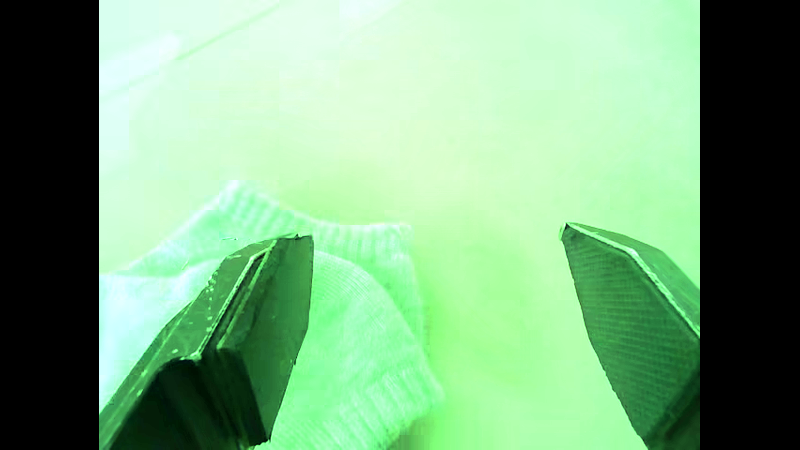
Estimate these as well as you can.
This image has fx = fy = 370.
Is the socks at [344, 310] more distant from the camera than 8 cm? yes
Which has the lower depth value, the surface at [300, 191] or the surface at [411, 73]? the surface at [300, 191]
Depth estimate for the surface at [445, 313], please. 12.8 cm
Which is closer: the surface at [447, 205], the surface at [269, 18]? the surface at [447, 205]
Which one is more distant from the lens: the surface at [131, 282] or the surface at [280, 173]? the surface at [280, 173]
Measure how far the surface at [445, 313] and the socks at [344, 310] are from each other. 3.9 cm
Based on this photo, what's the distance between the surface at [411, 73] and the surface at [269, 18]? 9.1 cm
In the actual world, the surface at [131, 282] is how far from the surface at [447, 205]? 11.2 cm
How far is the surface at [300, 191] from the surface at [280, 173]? 1.4 cm
